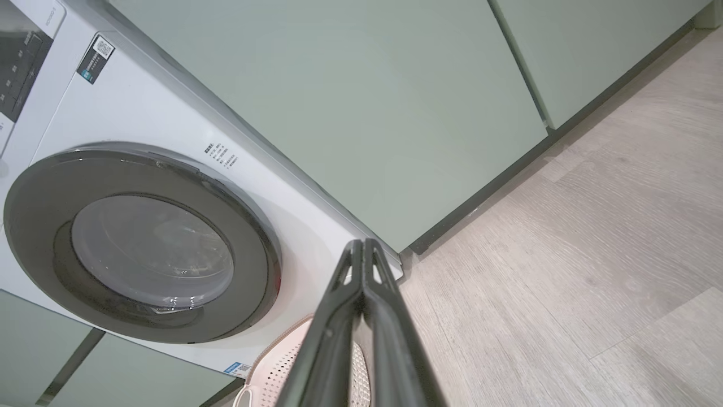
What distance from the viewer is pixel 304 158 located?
20.83 inches

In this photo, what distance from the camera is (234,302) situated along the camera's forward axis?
2.099 ft

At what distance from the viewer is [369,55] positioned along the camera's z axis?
45.5 centimetres

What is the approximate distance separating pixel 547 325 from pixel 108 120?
2.629 ft

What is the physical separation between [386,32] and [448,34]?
0.357ft

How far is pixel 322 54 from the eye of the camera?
0.442 meters

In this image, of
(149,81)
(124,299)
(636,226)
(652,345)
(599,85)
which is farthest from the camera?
(124,299)

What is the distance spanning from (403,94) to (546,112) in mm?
318

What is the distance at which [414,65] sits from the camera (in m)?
0.476

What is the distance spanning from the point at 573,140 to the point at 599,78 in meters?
0.148

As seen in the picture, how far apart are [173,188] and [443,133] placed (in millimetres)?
513

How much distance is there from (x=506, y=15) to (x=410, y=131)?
24.7 centimetres

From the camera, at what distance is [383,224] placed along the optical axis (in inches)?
25.34

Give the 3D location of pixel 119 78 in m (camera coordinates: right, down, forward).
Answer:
(-0.367, -0.225, 0.398)

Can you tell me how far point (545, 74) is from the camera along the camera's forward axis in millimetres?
524

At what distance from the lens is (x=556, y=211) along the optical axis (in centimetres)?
58.3

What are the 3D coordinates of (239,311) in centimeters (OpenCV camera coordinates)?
(-29.1, 19.6, 64.9)

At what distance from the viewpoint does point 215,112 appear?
0.457 meters

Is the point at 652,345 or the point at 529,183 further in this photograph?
the point at 529,183

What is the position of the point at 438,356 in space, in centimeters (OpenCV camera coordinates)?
(15.7, 26.8, 57.5)

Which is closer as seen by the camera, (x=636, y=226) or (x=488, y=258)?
(x=636, y=226)

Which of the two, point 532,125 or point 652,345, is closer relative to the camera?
point 652,345

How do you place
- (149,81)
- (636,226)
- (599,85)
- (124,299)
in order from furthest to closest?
(124,299) → (599,85) → (636,226) → (149,81)
